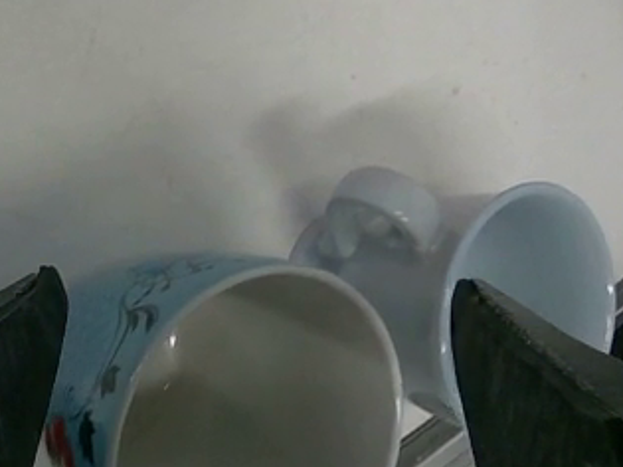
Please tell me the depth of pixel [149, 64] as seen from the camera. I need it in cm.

Looks like 26.5 cm.

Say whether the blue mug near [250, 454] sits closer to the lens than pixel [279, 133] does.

yes

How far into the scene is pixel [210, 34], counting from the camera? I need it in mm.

The camera is 278 mm from pixel [210, 34].

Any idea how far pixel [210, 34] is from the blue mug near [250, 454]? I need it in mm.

My estimate is 147 mm.

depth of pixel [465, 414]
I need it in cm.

The camera is 14.0 cm from pixel [465, 414].

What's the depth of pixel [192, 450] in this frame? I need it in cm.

About 23.9 cm.

